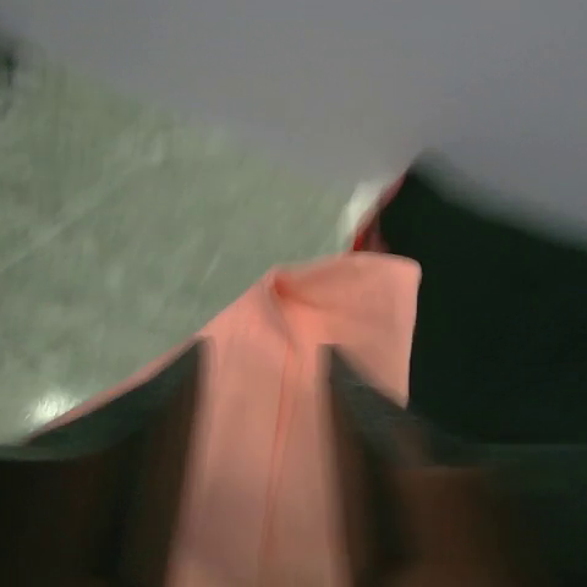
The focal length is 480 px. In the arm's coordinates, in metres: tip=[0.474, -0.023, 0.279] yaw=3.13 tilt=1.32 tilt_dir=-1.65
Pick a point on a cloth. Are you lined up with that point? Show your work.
Cloth: at (522, 339)
Going straight down, the gripper lands at: (185, 448)
Error right in the picture ≈ 0.249 m
Error up in the picture ≈ 0.084 m
Picture right, in the arm's axes = (cos(yaw), sin(yaw)) = (cos(3.13), sin(3.13)) = (-1.000, 0.012)
Picture up, in the arm's axes = (-sin(yaw), cos(yaw)) = (-0.012, -1.000)
Move = error right · picture right + error up · picture up = 0.249 · (-1.000, 0.012) + 0.084 · (-0.012, -1.000) = (-0.250, -0.081) m
Goal = tip + move = (0.474, -0.023) + (-0.250, -0.081) = (0.224, -0.104) m
Distance to move = √((-0.250)² + (-0.081)²) = 0.263 m
Lined up (within 0.02 m)? 0.263 ≥ 0.02, so no
